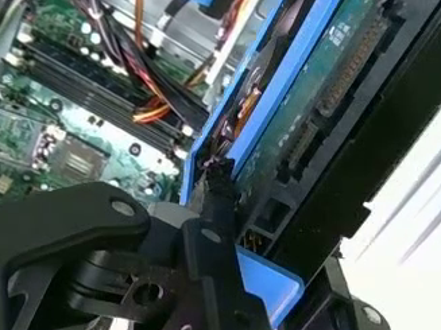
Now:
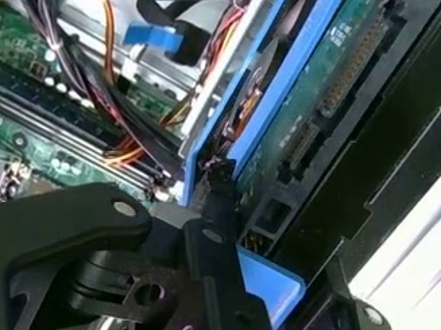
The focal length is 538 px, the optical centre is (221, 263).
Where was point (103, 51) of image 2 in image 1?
[131, 26]
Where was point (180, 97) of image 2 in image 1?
[197, 66]
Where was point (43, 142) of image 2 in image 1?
[77, 107]
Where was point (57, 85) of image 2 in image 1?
[91, 54]
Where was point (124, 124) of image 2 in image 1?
[152, 85]
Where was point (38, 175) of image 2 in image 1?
[71, 137]
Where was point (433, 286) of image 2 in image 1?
[421, 241]
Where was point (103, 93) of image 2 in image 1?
[134, 58]
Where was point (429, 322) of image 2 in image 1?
[418, 276]
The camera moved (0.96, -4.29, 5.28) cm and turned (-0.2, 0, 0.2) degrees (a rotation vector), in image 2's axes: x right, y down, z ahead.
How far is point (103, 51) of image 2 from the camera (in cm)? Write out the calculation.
In image 1: (131, 26)
Lens distortion: small
Without the rotation = (131, 26) rotated by (0.2, 0, -0.2) degrees = (130, 24)
Disparity in x = 130 − 103 = 27 px
Pixels from centre = 130 − 221 = -91 px
Depth = (focal length × move right − pixels from centre × move ahead) ÷ disparity = (538 × 0.96 − (-91) × 5.28) ÷ 27 = (516.48 − (-480.48)) ÷ 27 = 996.96 ÷ 27 = 36.9 cm
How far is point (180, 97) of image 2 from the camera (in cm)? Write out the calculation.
In image 1: (197, 66)
Lens distortion: small
Without the rotation = (197, 66) rotated by (0.2, 0, -0.2) degrees = (196, 64)
Disparity in y = 64 − 97 = -33 px
Pixels from centre = 64 − 263 = -199 px
Depth = (focal length × move down − pixels from centre × move ahead) ÷ disparity = (538 × (-4.29) − (-199) × 5.28) ÷ (-33) = (-2308.02 − (-1050.72)) ÷ (-33) = -1257.3 ÷ (-33) = 38.1 cm
